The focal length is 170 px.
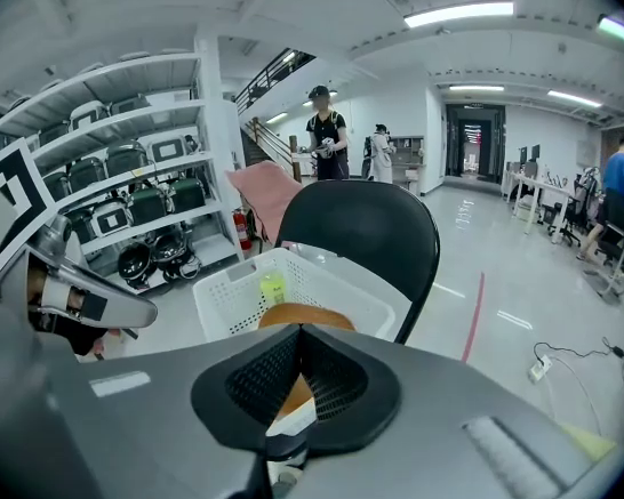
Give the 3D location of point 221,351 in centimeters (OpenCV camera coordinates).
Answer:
(-4.4, 5.1, 7.3)

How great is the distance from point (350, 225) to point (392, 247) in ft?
0.358

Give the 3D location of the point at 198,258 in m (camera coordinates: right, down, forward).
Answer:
(-0.958, 0.088, 1.292)

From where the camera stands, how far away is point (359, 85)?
3.025 metres

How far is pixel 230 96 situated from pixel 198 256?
7.195 meters

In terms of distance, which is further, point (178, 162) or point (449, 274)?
point (449, 274)

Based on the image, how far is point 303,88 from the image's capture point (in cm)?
343.5

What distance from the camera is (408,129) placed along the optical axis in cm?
287.4

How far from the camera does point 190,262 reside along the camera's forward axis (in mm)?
1274

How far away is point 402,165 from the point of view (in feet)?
10.408

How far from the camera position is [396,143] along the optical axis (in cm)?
315.7

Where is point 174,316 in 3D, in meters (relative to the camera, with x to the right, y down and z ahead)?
(-0.974, 0.500, 0.991)

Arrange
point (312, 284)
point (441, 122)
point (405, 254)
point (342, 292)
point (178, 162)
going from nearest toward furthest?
point (405, 254) → point (342, 292) → point (312, 284) → point (178, 162) → point (441, 122)

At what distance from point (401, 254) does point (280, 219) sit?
0.906 m

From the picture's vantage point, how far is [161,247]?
1156mm

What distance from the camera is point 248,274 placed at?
1.428 feet

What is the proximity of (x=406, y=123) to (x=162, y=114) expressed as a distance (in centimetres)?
404.1

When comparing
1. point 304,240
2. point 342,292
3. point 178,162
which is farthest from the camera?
point 178,162

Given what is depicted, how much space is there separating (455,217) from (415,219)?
9.100ft

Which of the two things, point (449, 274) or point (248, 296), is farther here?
point (449, 274)

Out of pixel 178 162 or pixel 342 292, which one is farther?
pixel 178 162

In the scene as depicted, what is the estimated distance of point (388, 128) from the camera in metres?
3.139

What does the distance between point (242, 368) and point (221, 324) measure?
1.383 feet
